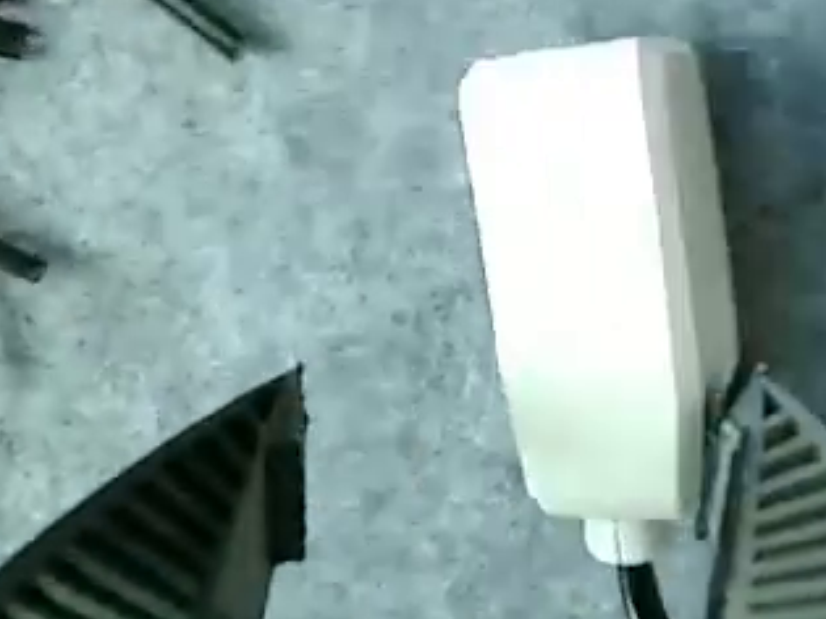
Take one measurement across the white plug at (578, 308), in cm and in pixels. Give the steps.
Actual size ~ 2.7 cm
Edges: (494, 321), (730, 285)
Size in the image = sqrt((730 - 494)**2 + (321 - 285)**2) = 239 px
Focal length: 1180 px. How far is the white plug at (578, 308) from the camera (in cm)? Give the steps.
Distance from the camera = focal length * actual size / size in the image = 1180 * 2.7 / 239 = 13.3 cm
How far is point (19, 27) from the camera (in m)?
0.16
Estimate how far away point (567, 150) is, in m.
0.12
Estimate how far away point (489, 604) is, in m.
0.16
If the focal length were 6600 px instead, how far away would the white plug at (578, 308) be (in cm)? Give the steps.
Distance from the camera = focal length * actual size / size in the image = 6600 * 2.7 / 239 = 74.6 cm
